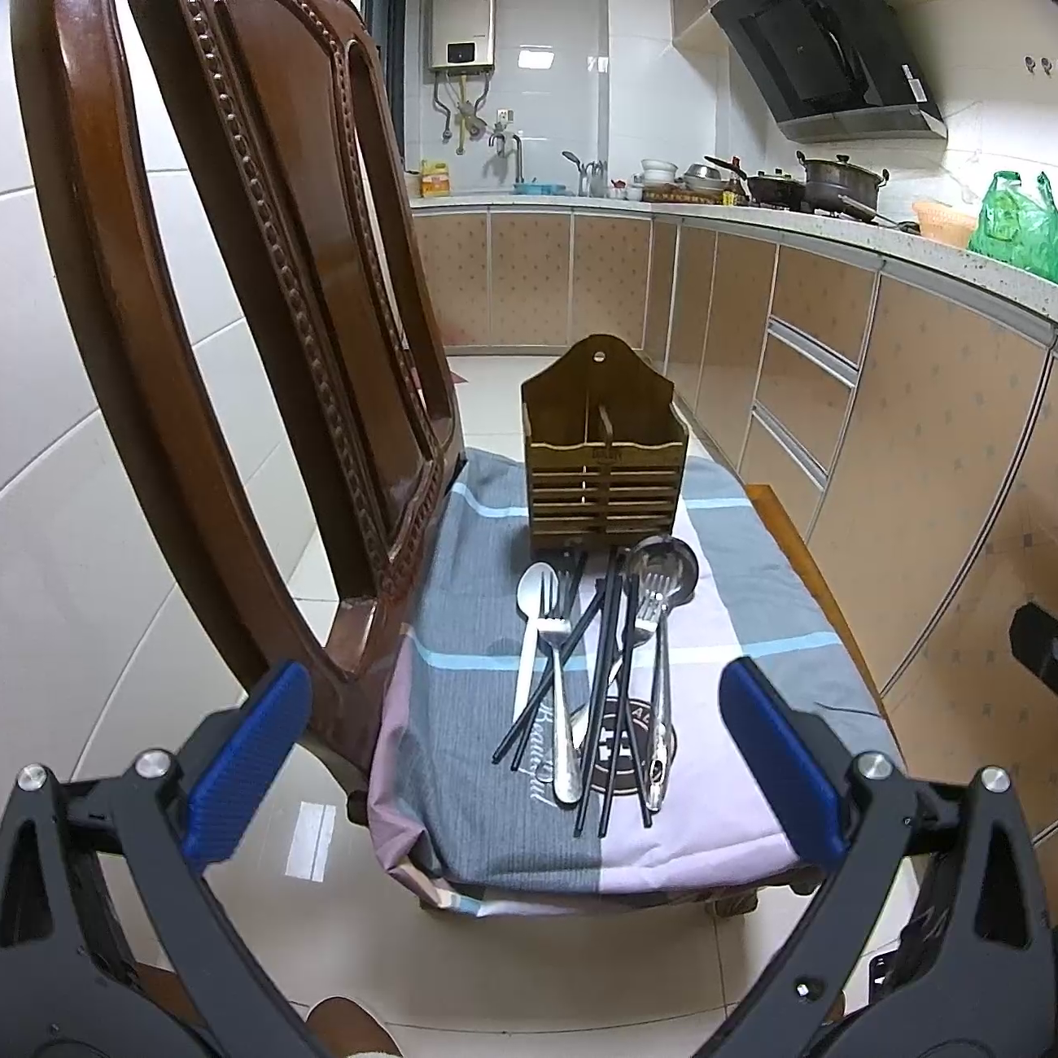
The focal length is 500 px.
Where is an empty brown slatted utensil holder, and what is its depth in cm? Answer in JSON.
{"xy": [603, 465], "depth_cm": 41.8}
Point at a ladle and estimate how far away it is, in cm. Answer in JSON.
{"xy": [666, 562], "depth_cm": 41.8}
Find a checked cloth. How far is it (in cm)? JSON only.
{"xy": [725, 782], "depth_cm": 27.3}
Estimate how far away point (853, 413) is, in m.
0.770
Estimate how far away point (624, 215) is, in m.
1.917
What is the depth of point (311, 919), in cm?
50.5
